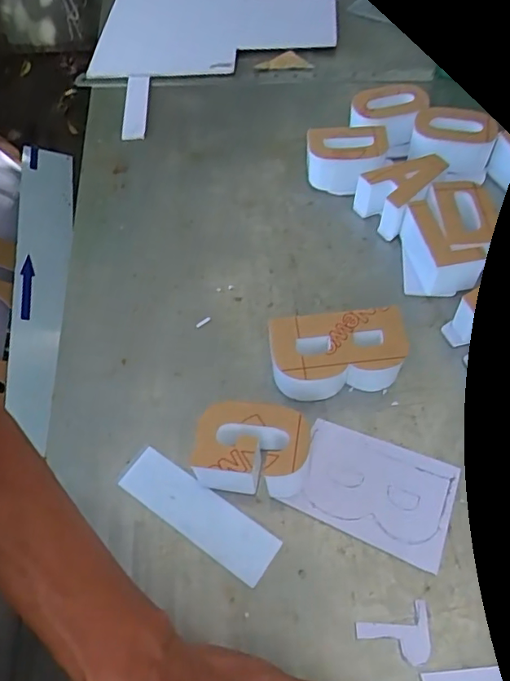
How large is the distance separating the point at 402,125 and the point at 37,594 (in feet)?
1.868

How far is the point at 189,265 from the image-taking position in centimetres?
55.2

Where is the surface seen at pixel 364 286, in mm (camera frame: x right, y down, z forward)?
(105, -51, 519)

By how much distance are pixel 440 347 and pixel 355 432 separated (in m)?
0.117

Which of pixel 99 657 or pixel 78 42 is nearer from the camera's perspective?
pixel 99 657

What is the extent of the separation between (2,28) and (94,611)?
2302mm

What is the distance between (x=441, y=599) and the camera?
14.72 inches

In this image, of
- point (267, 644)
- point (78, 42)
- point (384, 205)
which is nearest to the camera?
point (267, 644)

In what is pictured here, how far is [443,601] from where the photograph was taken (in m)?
0.373

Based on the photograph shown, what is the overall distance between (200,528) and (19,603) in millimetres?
153

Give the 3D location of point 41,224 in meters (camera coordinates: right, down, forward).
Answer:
(-0.633, -0.344, 1.617)

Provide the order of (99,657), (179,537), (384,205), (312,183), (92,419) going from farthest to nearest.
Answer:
1. (312,183)
2. (384,205)
3. (92,419)
4. (179,537)
5. (99,657)

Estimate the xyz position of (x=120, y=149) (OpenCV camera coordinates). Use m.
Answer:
(-0.160, -0.227, 0.646)

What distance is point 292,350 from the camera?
440 mm

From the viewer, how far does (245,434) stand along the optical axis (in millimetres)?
401

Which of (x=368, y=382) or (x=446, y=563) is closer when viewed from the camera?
(x=446, y=563)

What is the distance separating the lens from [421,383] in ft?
1.539

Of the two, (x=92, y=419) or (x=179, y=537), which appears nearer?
(x=179, y=537)

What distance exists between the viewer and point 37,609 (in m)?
0.278

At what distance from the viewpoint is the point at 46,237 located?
5.203 ft

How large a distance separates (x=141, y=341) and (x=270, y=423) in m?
0.164

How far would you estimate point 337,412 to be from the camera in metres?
0.453

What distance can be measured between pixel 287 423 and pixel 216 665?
0.161 metres
